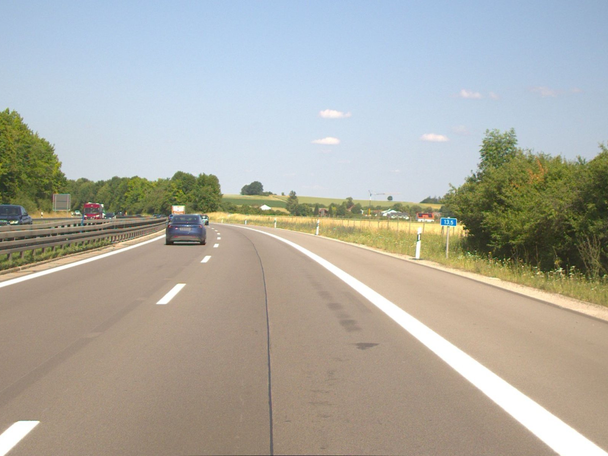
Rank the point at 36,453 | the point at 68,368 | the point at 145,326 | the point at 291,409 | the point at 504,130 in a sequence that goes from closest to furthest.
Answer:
the point at 36,453
the point at 291,409
the point at 68,368
the point at 145,326
the point at 504,130

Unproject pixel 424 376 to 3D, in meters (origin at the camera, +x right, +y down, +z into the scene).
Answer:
(1.13, 1.37, 12.16)

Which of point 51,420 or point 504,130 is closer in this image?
point 51,420

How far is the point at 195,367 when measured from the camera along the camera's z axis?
12.6m

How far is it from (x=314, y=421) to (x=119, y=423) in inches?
55.5

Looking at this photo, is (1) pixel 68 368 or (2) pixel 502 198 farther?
(2) pixel 502 198

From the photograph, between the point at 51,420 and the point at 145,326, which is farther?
the point at 145,326

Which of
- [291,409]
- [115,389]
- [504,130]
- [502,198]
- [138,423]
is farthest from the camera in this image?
[504,130]

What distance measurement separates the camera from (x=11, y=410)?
32.4ft

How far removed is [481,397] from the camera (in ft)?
35.0

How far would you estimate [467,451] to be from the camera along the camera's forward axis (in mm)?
8355

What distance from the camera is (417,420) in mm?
9473

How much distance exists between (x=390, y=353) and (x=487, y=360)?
1117mm

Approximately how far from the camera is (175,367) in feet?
41.6

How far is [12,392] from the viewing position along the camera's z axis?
1080 cm

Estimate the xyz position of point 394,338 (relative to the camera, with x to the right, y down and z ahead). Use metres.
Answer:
(1.09, 1.32, 15.76)

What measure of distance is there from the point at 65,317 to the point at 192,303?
130 inches

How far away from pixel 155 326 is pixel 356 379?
579 cm

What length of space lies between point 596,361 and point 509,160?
33670 millimetres

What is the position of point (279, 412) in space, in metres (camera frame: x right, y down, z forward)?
(-0.19, 1.38, 9.82)

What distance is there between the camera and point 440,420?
9651mm

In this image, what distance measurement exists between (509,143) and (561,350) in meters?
32.8

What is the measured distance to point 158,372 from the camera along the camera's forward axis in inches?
481
